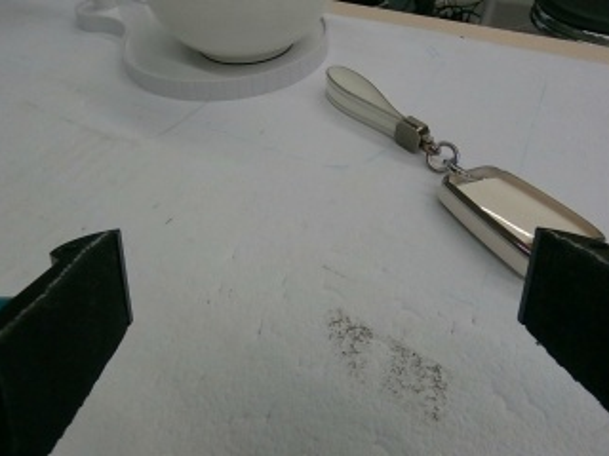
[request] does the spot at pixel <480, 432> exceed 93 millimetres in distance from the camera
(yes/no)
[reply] yes
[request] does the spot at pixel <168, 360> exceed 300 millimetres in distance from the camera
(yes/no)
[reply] no
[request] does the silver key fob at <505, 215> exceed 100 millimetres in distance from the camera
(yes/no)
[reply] yes
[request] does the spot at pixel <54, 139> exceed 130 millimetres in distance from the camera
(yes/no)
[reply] yes
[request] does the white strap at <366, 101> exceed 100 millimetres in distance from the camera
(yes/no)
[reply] yes
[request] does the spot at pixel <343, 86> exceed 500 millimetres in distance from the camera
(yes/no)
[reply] no
